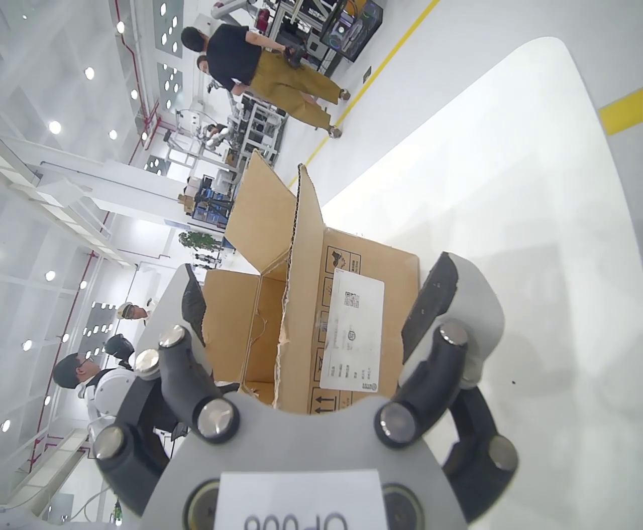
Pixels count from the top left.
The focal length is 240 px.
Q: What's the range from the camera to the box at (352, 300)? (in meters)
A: 0.269 meters from the camera.
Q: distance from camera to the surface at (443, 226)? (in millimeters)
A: 319 millimeters or so.
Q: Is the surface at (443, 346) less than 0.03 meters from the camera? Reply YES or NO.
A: NO.
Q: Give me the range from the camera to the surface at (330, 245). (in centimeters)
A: Depth: 26.3 centimeters.
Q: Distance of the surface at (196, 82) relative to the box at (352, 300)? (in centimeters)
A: approx 719.0 centimeters
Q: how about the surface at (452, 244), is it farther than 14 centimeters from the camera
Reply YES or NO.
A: YES.
